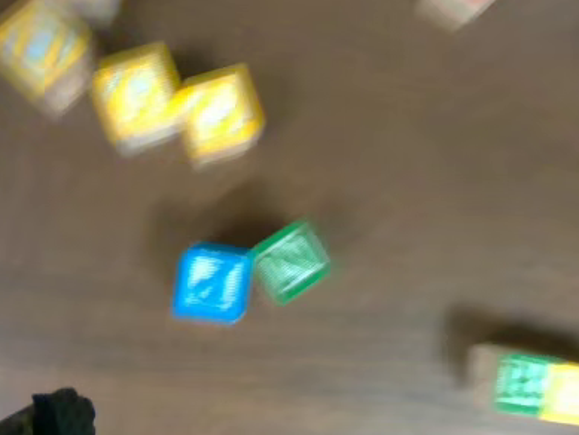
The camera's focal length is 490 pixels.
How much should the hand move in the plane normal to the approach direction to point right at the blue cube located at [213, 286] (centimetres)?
To line the gripper up with the blue cube located at [213, 286] in its own frame, it should move 5 centimetres to the left and 4 centimetres down.

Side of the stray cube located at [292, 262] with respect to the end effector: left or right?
Confirmed: left.

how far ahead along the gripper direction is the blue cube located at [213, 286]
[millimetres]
The blue cube located at [213, 286] is 120 millimetres ahead.

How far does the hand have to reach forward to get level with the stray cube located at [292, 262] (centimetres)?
13 centimetres forward.

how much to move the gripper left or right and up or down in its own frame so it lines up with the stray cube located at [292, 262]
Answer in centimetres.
The sideways and vertical offset from the gripper's axis to the stray cube located at [292, 262] is 2 centimetres to the left and 4 centimetres down.

